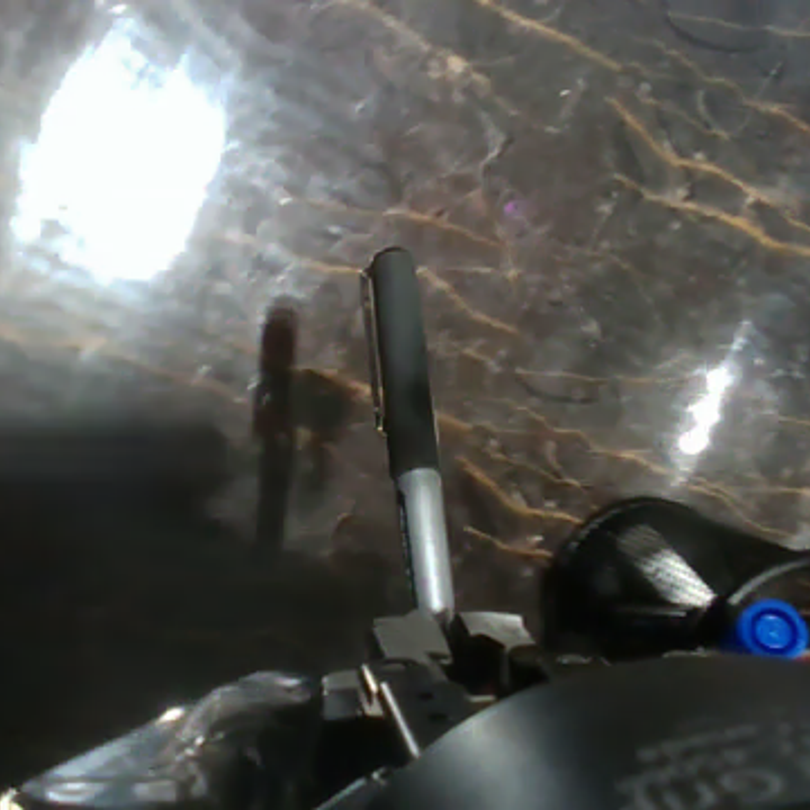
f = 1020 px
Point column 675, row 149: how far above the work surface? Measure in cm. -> about 0.0cm
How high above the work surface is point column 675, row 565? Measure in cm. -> about 3.7cm
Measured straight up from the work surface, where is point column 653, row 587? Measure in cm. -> about 3.6cm
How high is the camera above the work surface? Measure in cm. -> about 36.6cm
